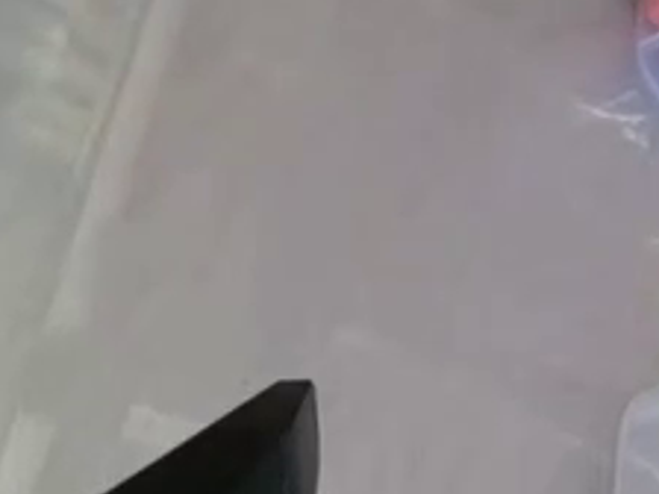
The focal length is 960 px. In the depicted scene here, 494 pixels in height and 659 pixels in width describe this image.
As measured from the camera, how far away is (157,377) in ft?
0.822

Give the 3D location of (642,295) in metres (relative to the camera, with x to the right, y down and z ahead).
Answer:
(0.129, 0.020, 0.377)

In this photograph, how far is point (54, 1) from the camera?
264 millimetres

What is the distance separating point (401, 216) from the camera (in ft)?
1.030

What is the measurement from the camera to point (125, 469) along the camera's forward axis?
0.239 m

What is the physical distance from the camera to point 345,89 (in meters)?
0.315

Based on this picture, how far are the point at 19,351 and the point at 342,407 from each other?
93 millimetres

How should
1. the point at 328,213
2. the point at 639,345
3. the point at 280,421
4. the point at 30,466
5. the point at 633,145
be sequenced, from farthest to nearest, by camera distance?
the point at 633,145 → the point at 639,345 → the point at 328,213 → the point at 30,466 → the point at 280,421

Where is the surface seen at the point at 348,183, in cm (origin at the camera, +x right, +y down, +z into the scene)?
(0.7, -2.0, 30.4)

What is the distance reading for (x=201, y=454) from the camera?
8.4 centimetres

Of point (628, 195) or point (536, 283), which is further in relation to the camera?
point (628, 195)

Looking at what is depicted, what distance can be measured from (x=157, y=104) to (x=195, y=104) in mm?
12

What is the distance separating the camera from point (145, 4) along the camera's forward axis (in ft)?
0.919

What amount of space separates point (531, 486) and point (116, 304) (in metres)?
0.153

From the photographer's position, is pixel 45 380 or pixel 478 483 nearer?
pixel 45 380

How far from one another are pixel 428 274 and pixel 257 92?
80 millimetres

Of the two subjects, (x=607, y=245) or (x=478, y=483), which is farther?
(x=607, y=245)

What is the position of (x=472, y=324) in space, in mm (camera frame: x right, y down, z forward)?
(49, 26, 319)

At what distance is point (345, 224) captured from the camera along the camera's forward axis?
300mm

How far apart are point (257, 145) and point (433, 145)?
73mm

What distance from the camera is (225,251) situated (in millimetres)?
272

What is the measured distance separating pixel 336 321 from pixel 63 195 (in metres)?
0.086

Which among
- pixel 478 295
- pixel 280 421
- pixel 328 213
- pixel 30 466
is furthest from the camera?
pixel 478 295
